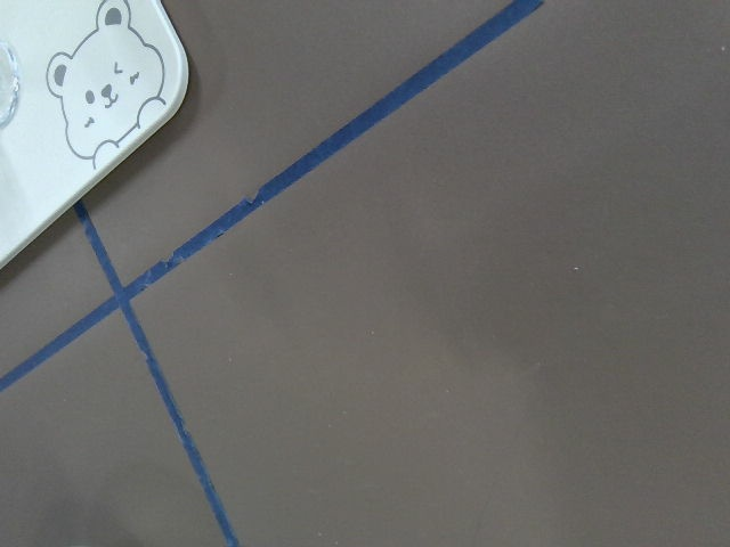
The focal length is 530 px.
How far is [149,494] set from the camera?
383mm

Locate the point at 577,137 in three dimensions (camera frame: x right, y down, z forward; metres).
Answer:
(0.101, -0.064, 0.252)

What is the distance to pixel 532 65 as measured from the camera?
0.257 m

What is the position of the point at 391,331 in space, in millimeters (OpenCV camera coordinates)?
(14, 34, 298)

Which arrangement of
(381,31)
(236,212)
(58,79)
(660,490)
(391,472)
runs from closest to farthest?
1. (660,490)
2. (381,31)
3. (391,472)
4. (236,212)
5. (58,79)

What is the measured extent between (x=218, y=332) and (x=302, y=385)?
6.9cm

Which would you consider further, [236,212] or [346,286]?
[236,212]

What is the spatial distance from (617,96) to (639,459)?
173mm

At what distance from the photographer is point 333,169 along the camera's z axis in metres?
0.304

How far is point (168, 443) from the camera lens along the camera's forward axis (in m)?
0.372

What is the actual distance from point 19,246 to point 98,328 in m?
0.091

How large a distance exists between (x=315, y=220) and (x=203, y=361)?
5.02 inches

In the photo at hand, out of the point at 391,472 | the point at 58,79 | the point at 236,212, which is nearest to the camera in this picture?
the point at 391,472

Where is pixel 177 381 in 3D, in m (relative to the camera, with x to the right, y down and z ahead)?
(-0.130, 0.076, 0.364)

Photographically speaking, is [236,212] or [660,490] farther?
[236,212]

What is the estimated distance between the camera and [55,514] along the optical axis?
1.402 ft

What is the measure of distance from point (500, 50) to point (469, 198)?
0.074 metres

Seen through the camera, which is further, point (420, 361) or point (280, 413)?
point (280, 413)

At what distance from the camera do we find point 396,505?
306 millimetres

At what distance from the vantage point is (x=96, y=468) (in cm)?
40.3

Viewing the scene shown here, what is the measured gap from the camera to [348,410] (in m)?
0.313

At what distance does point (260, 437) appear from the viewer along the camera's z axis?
1.116 ft

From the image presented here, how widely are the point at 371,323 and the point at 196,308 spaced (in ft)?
0.413
